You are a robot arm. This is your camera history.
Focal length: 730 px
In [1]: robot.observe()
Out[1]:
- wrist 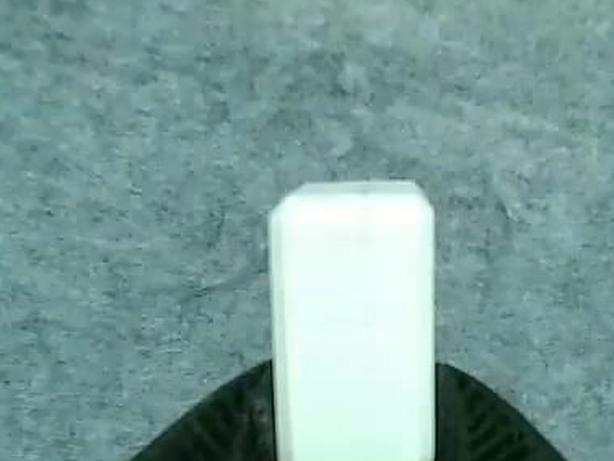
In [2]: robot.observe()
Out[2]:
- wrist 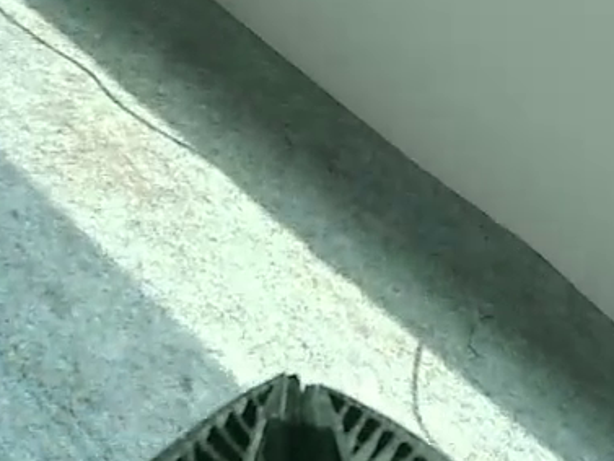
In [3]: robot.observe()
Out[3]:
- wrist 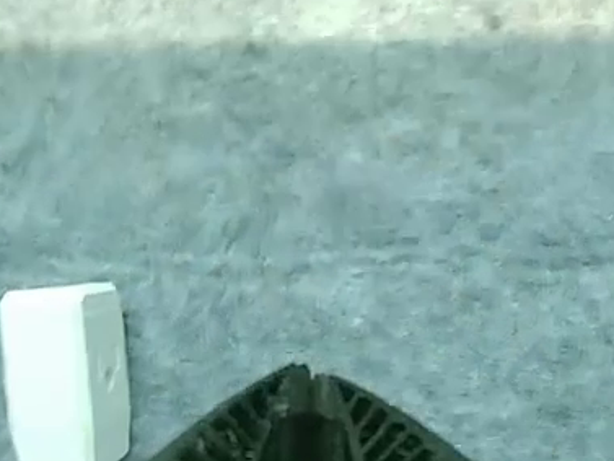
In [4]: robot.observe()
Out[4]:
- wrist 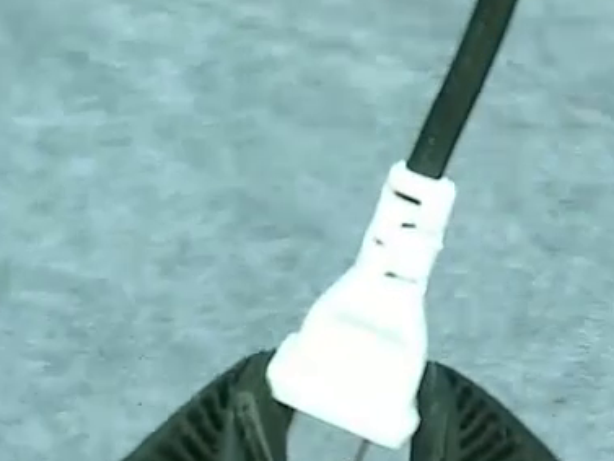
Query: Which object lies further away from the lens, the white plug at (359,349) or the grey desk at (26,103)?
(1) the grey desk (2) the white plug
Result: 1
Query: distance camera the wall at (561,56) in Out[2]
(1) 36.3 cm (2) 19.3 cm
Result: 1
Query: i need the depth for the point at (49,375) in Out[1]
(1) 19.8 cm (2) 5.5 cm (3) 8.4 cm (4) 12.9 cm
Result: 1
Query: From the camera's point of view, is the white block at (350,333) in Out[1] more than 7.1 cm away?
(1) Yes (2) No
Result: 1
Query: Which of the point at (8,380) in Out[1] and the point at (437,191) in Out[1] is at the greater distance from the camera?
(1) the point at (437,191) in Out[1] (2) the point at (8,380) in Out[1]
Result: 2
